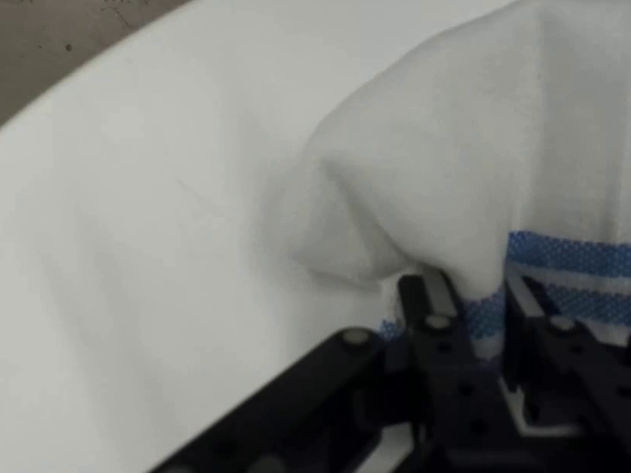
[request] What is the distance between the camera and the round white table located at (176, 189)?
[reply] 209 millimeters
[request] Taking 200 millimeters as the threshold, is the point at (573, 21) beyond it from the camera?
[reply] no
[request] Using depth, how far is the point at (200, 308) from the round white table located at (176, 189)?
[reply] 44 millimeters
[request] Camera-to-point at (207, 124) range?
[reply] 202 millimeters
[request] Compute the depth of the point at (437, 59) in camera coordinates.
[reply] 149 millimeters
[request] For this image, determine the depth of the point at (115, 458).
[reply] 230 millimeters
